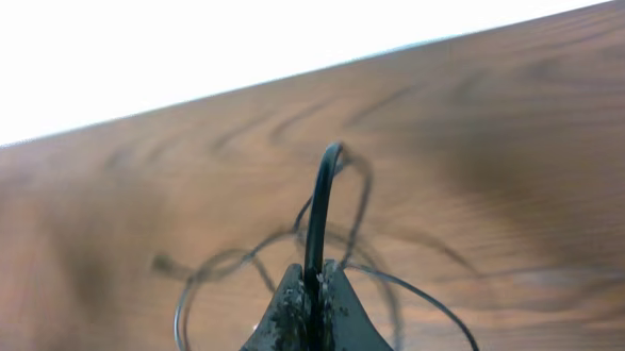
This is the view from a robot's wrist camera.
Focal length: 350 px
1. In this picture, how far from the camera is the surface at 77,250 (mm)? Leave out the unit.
495
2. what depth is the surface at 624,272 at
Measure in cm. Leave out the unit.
31.3
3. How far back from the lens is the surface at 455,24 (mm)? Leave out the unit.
428
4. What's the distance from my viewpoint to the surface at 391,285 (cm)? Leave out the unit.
36.2
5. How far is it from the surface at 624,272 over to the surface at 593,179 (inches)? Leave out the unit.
3.6
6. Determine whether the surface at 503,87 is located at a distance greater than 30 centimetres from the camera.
Yes
